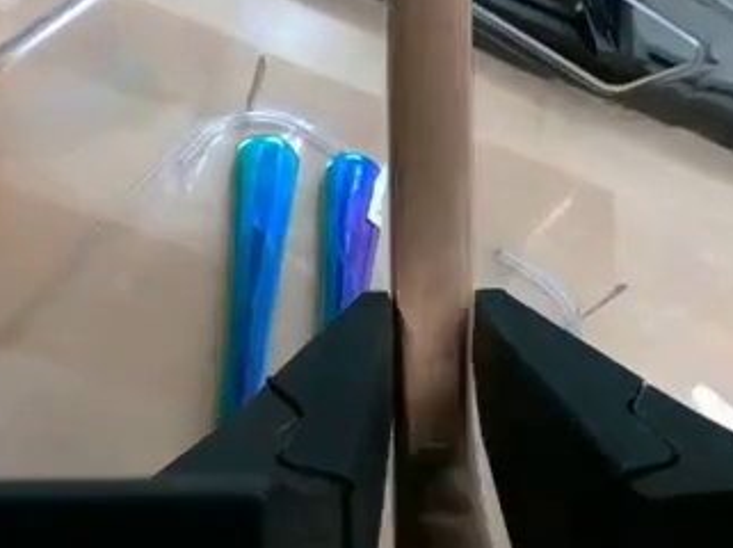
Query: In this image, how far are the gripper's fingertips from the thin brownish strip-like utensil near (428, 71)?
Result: It's 38 millimetres.
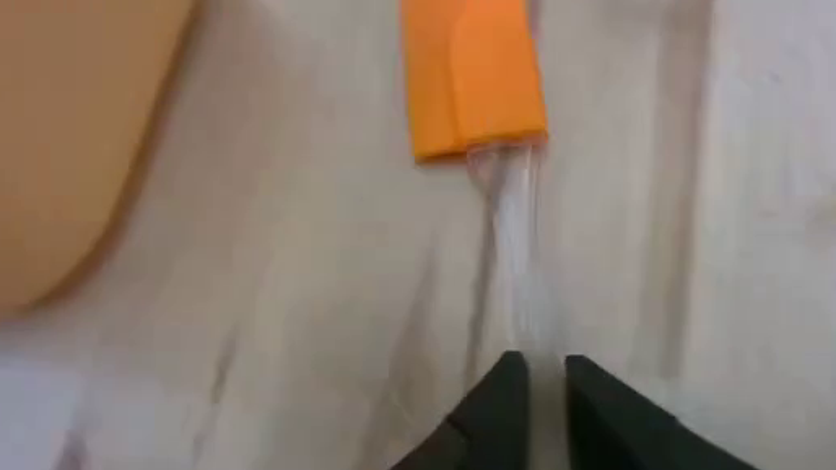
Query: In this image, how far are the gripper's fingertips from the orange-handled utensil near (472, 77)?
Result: It's 67 millimetres.
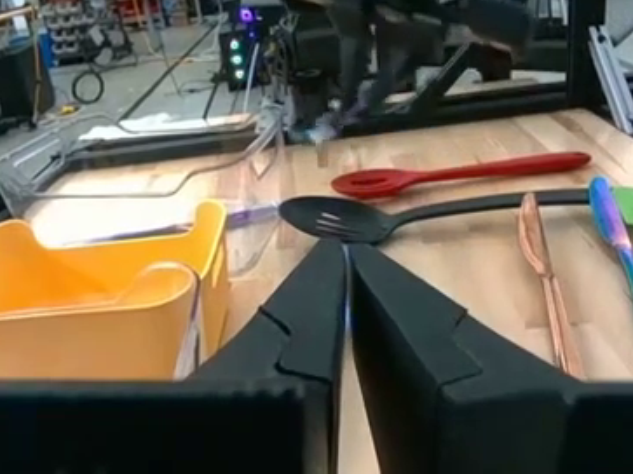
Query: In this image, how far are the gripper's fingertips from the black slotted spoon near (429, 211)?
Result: It's 402 millimetres.
